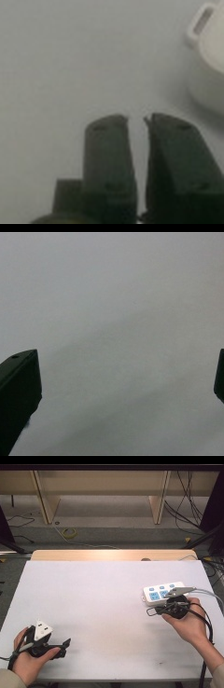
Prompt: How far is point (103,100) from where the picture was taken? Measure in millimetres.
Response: 189 mm

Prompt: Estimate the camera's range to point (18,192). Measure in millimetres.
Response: 171 mm

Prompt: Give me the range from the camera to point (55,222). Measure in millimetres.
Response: 72 mm

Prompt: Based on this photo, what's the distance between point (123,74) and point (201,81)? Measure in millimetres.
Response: 36 mm

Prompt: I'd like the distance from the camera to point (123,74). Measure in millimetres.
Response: 194 mm

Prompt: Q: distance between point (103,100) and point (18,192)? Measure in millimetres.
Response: 49 mm

